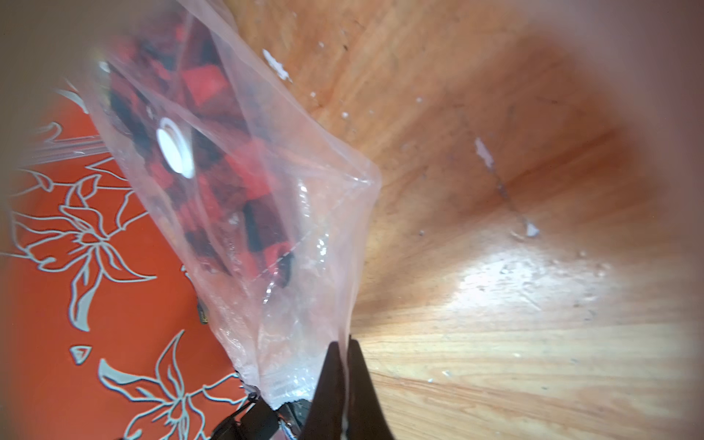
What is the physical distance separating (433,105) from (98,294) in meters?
0.894

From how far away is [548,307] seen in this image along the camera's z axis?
102mm

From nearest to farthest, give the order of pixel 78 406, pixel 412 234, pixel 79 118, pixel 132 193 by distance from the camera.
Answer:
pixel 412 234 < pixel 78 406 < pixel 79 118 < pixel 132 193

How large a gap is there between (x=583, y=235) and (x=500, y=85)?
5.8 cm

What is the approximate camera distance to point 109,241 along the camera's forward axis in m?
0.686

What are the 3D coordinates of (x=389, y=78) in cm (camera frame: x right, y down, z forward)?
(2.1, -6.0, 11.5)

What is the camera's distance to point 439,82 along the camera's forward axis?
10.2cm

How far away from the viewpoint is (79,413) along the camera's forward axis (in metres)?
0.557

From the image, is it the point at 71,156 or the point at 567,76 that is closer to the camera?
the point at 567,76

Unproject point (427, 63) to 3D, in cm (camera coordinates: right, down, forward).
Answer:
(3.4, -5.9, 10.2)

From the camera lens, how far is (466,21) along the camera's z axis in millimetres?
89

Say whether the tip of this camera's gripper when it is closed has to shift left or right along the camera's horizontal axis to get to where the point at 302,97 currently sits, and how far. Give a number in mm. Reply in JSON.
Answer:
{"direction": "left", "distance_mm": 28}

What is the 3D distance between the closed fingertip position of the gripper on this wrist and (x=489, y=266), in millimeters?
74

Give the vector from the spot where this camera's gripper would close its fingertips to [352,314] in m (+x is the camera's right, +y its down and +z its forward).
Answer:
(0.005, 0.025, 0.109)

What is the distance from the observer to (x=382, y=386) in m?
0.210

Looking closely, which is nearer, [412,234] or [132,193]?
[412,234]

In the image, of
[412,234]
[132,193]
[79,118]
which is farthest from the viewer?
[132,193]

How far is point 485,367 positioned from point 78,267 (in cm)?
91.6

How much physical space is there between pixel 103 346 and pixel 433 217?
86.3 centimetres

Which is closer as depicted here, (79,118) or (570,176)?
(570,176)

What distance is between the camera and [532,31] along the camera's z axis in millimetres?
78

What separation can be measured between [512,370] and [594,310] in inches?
1.97

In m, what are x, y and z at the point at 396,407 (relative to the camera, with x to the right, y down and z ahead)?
(0.043, 0.149, 0.205)

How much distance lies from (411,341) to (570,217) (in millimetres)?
117

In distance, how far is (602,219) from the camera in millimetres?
82

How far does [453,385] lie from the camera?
0.503 feet

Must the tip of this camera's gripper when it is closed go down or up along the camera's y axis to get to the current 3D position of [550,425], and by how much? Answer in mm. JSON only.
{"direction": "down", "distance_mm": 44}
